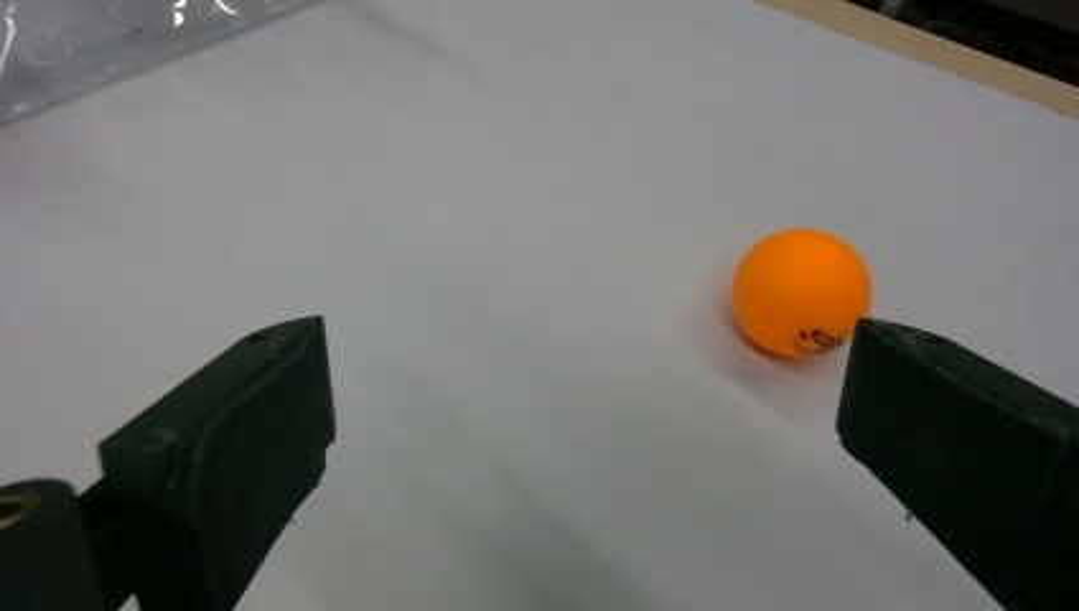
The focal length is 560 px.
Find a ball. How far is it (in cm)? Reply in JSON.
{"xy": [802, 294], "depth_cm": 15.5}
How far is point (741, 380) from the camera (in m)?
0.175
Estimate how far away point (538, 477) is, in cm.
15.4
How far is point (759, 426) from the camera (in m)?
0.166
